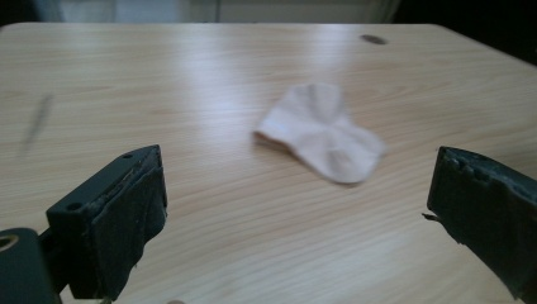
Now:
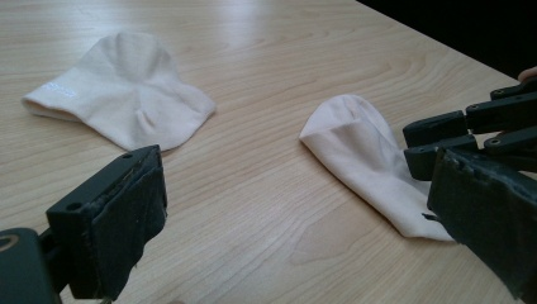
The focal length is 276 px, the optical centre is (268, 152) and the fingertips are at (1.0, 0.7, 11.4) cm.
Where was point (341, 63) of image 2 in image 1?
[486, 114]
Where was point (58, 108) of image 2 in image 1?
[277, 140]
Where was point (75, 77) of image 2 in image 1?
[282, 116]
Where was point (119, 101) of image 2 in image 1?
[315, 139]
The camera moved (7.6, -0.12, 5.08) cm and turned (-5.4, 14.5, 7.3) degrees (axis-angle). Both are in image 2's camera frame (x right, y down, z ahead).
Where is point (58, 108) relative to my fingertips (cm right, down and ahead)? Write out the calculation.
Same point in image 1: (277, 140)
Lens distortion: small
Without the rotation = (277, 140) rotated by (5.4, -14.5, -7.3) degrees = (203, 117)
Shift in x = 203 - 58 = 145 px
Pixels from centre = 203 - 268 = -65 px
Depth = (focal length * move right - pixels from centre * move ahead) / shift = (276 * 7.6 - (-65) * 5.08) / 145 = (2097.6 - (-330.2)) / 145 = 2427.8 / 145 = 16.7 cm
Right of the camera = (x - centre x) * depth / focal length = (58 - 268) * 16.7 / 276 = -12.7 cm
Down from the camera = (y - centre y) * depth / focal length = (108 - 152) * 16.7 / 276 = -2.7 cm
Offset = (right, down, depth) - fingertips = (-12.7, -2.7, 16.7) - (1.0, 0.7, 11.4) = (-13.7, -3.4, 5.3) cm
Between the fingers? no
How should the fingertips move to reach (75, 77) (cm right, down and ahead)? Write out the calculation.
Same point in image 1: (282, 116)
Lens distortion: small
Without the rotation = (282, 116) rotated by (5.4, -14.5, -7.3) degrees = (204, 91)
Shift in x = 204 - 75 = 129 px
Pixels from centre = 204 - 268 = -64 px
Depth = (focal length * move right - pixels from centre * move ahead) / shift = (276 * 7.6 - (-64) * 5.08) / 129 = (2097.6 - (-325.12)) / 129 = 2422.72 / 129 = 18.8 cm
Right of the camera ≈ -13.3 cm
Down from the camera ≈ -5.1 cm
Offset = (right, down, depth) - fingertips = (-13.3, -5.1, 18.8) - (1.0, 0.7, 11.4) = (-14.3, -5.8, 7.4) cm
Between the fingers? no
